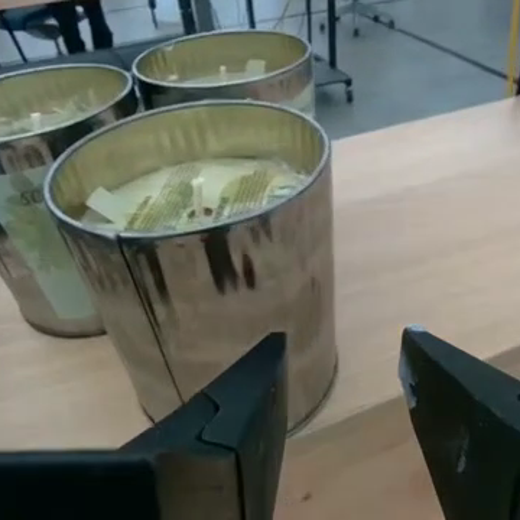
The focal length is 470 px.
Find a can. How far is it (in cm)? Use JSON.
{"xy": [221, 282], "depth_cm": 11.7}
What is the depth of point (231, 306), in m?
0.122
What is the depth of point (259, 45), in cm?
21.7
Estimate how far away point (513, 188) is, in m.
0.266
